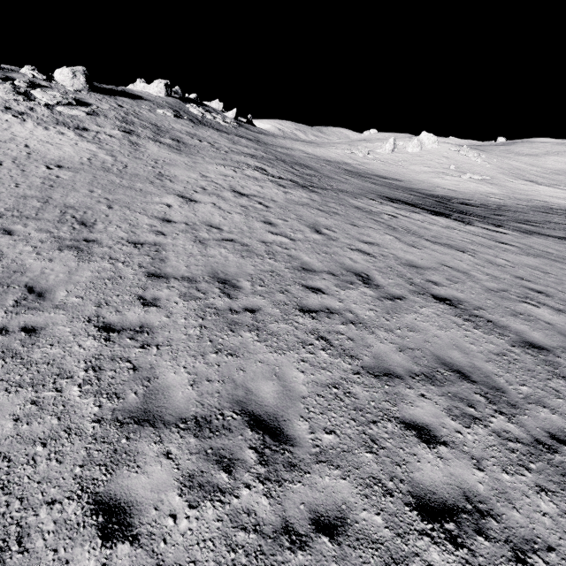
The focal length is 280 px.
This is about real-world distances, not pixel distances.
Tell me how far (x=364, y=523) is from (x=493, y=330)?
5.86 m

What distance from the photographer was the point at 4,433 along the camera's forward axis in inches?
142

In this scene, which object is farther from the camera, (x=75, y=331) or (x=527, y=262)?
(x=527, y=262)

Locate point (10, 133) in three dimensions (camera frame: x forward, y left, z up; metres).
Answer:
(17.22, 16.60, 9.07)

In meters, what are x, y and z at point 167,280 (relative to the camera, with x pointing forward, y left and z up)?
(7.16, 2.92, 0.06)

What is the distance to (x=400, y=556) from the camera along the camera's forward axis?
300cm

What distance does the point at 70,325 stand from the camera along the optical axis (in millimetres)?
5426

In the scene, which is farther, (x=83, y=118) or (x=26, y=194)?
(x=83, y=118)

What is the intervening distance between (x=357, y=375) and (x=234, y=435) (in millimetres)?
2405

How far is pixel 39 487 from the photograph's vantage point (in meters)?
3.17

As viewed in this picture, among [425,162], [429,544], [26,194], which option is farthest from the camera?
[425,162]

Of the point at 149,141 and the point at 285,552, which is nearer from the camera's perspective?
the point at 285,552

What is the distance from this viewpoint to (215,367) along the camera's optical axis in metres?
4.93

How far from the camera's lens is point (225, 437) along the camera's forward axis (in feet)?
12.8

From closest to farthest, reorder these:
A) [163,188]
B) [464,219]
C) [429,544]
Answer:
1. [429,544]
2. [163,188]
3. [464,219]

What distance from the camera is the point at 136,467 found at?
345 centimetres

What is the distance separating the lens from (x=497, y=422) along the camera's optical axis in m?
4.61

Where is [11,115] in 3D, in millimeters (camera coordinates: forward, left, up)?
(19906, 19066, 11788)

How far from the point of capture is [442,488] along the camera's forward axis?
3.63 meters

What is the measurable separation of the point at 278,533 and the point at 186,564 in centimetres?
94

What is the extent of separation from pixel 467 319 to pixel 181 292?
7207mm

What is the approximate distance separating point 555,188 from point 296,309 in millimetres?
50936

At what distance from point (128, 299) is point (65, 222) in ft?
17.6
